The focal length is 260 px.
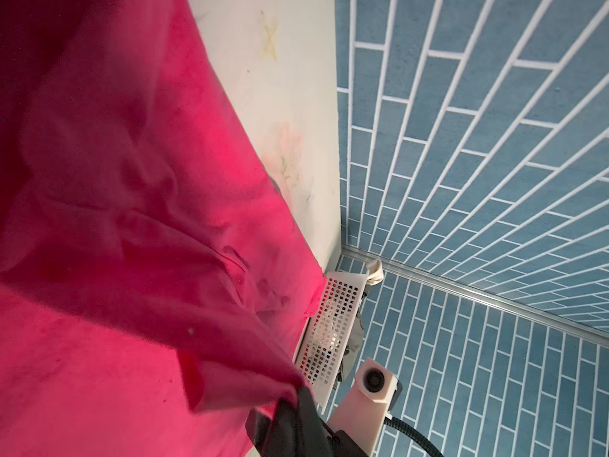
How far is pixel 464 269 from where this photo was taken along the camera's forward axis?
0.758 metres

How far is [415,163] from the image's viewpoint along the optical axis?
1.481ft

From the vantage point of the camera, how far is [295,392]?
0.083 meters

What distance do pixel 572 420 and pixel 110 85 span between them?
1.169m

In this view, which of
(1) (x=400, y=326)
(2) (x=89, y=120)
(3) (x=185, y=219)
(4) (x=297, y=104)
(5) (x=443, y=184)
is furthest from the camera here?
(1) (x=400, y=326)

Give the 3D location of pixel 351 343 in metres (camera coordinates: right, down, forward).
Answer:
(0.129, 0.298, 0.688)

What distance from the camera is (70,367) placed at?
0.307 feet

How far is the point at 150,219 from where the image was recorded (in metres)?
0.105

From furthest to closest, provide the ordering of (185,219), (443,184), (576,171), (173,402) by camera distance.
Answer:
(443,184)
(576,171)
(173,402)
(185,219)

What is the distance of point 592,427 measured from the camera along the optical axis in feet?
2.306

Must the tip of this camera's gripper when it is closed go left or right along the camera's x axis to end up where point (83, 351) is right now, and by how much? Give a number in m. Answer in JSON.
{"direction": "left", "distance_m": 0.086}

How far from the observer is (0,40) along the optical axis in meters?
0.062

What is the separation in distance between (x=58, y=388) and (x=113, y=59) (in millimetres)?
114

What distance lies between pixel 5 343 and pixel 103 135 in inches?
2.69

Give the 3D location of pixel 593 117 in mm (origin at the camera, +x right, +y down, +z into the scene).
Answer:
(300, -107, 291)

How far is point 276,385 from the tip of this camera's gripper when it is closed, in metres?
0.007

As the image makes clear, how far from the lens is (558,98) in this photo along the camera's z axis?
0.946ft

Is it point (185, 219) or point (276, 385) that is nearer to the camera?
point (276, 385)

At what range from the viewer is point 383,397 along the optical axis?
0.733 feet

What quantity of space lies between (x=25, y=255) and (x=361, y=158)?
481mm

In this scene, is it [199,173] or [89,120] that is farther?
[199,173]

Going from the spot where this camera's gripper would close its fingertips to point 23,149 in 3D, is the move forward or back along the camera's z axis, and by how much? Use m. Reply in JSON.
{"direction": "back", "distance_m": 0.023}

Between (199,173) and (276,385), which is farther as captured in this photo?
(199,173)

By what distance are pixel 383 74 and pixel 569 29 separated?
0.522ft

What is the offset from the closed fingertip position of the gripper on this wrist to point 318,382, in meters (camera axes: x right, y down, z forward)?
(0.038, 0.284, 0.492)

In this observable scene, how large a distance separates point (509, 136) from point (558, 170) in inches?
3.50

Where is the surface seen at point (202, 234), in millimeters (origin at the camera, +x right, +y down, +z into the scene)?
(-56, 3, 137)
